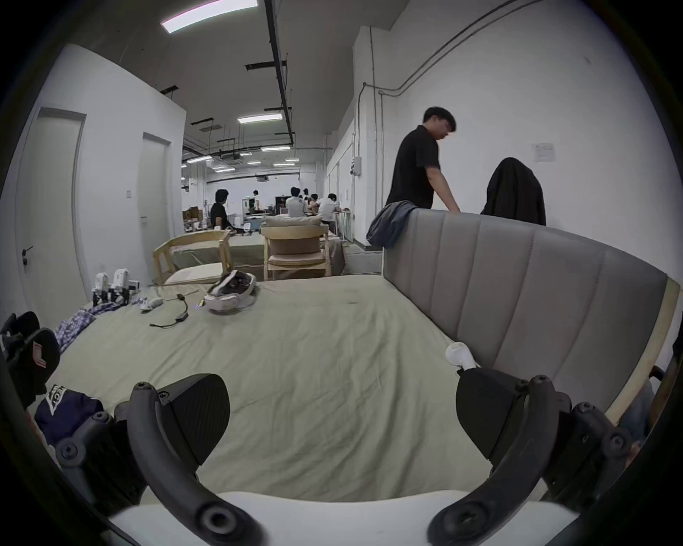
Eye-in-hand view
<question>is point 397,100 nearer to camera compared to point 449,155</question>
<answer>No.</answer>
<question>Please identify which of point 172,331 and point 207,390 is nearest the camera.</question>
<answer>Point 207,390.</answer>
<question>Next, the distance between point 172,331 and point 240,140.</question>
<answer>774.0 cm.</answer>
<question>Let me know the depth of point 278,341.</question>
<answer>55.1 cm.</answer>
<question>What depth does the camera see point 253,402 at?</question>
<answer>34.4 cm.</answer>
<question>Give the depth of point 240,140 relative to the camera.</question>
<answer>564.5 cm.</answer>
